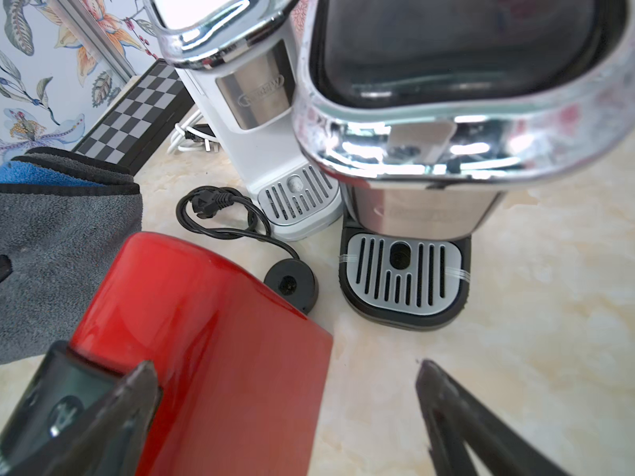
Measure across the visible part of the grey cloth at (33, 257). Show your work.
Real size ≈ 13.2 cm
Opposite edges: (33, 185), (33, 355)
Size in pixels = 355 − 185 = 170 px
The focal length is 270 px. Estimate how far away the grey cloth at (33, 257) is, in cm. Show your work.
Distance from the camera = focal length × real size ÷ size in pixels = 270 × 13.2 ÷ 170 = 21.0 cm
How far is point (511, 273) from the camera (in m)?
0.248
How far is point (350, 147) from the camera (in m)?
0.085
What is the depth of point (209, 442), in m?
0.122
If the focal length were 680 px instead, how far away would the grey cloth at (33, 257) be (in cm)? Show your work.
Distance from the camera = focal length × real size ÷ size in pixels = 680 × 13.2 ÷ 170 = 52.8 cm
